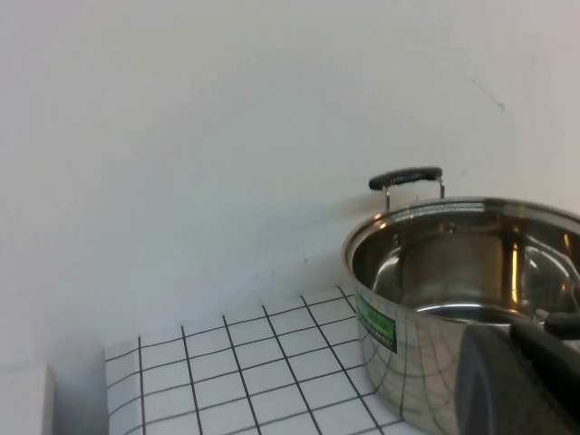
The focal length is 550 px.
i need the depth for the surface at <72, 260>
[inches] 23.0 inches
From this vantage point, how far off is the surface at <231, 309>, in inches? 25.8 inches
Taking 53 inches as the threshold, is the surface at <284, 207> beyond it from the camera? True or false? False
The surface at <306, 319> is how far from the camera, in inches? 24.7 inches
